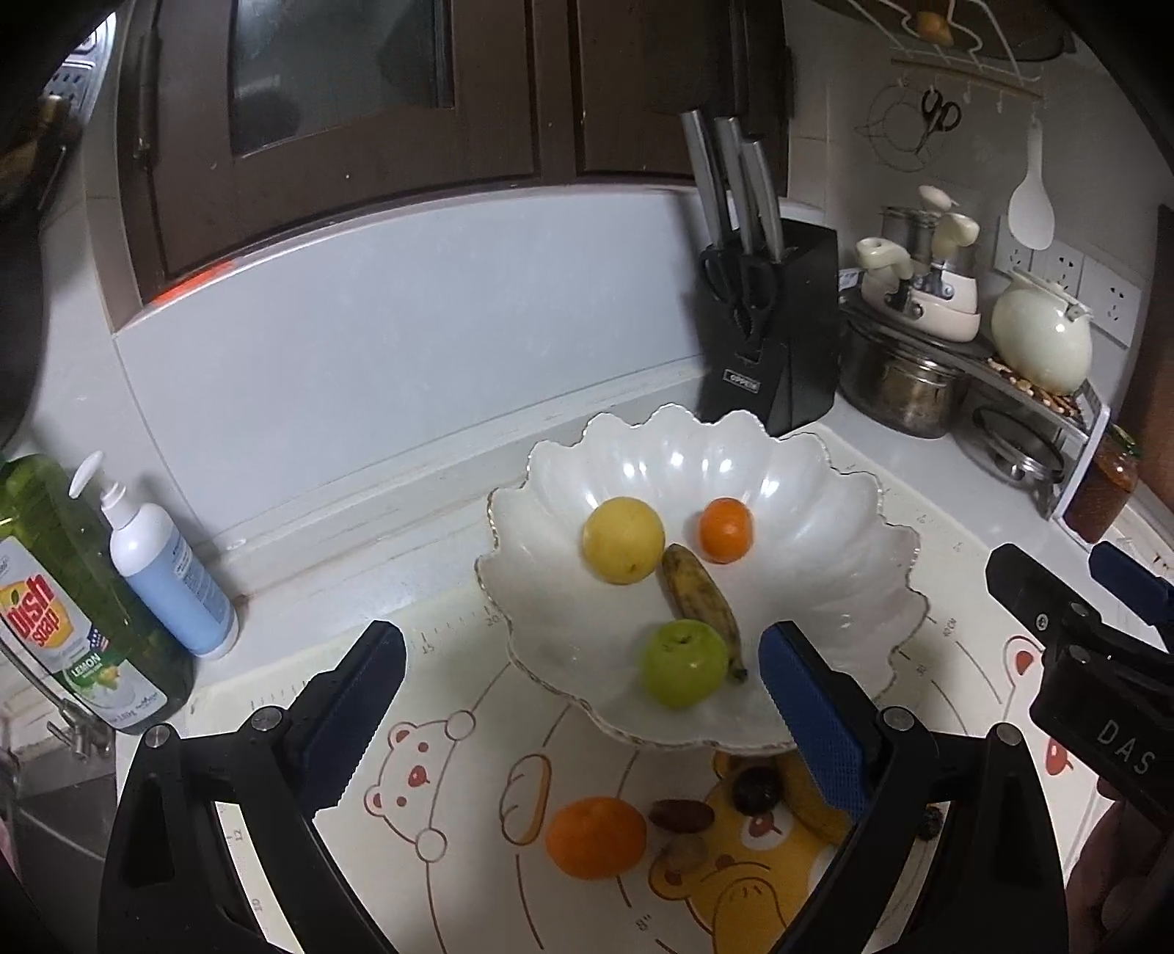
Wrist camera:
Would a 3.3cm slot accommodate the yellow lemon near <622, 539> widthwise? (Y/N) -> N
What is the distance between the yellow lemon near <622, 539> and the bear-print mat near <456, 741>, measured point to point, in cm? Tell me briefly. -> Somewhere around 16.1cm.
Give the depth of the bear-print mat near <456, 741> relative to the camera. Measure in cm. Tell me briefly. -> Looks like 23.1cm.
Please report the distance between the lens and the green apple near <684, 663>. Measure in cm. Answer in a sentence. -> That's 21.7cm.
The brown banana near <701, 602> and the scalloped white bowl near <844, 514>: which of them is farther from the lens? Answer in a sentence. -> That's the scalloped white bowl.
